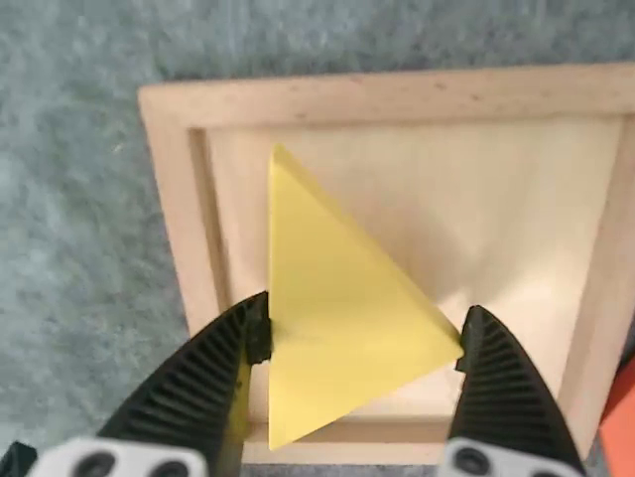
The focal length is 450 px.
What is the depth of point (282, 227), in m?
0.101
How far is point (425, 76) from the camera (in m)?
0.100
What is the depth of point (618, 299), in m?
0.122
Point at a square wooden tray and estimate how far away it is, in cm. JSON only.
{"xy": [170, 198], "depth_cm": 11.1}
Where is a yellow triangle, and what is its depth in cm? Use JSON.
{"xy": [328, 319], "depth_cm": 11.0}
